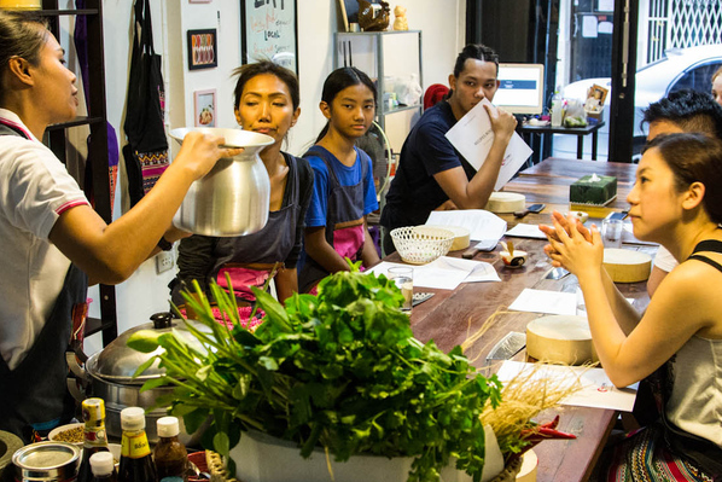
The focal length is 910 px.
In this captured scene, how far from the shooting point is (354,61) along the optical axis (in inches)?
226

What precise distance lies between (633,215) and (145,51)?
2.66 m

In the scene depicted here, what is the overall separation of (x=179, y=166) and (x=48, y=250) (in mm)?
306

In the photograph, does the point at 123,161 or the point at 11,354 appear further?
the point at 123,161

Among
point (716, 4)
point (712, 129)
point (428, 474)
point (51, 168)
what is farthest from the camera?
point (716, 4)

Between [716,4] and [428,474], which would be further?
[716,4]

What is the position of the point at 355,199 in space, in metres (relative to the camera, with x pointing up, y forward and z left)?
(0.14, 3.19, 0.02)

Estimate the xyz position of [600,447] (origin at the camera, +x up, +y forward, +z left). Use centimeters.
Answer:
(-40, 179, -46)

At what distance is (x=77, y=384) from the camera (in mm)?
1720

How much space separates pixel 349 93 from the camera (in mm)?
3157

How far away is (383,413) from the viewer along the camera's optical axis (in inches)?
43.0

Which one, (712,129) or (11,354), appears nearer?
(11,354)

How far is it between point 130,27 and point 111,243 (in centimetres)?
260

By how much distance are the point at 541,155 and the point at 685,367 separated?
5.48 m

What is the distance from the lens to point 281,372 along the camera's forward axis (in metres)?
1.11

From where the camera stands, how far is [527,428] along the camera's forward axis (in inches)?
51.6

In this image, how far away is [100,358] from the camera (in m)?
1.59

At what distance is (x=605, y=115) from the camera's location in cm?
694

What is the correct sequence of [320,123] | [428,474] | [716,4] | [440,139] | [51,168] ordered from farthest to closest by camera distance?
1. [716,4]
2. [320,123]
3. [440,139]
4. [51,168]
5. [428,474]

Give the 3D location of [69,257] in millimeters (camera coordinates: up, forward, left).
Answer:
(-31, 1679, 537)

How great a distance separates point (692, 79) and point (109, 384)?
6.15 m

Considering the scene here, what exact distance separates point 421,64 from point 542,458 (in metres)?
5.01

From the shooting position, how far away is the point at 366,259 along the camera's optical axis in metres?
3.27
